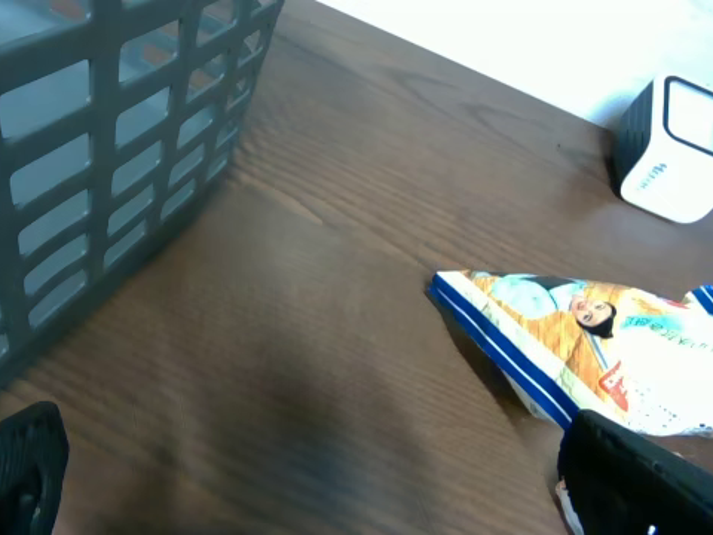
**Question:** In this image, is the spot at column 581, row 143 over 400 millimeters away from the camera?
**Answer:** yes

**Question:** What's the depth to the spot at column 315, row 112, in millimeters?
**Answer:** 399 millimeters

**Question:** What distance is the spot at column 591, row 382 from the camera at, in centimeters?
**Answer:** 21.0 centimeters

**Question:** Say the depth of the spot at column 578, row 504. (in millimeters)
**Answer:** 91 millimeters

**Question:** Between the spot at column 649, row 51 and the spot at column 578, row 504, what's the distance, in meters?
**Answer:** 0.564 meters

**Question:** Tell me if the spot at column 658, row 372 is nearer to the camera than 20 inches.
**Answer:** yes

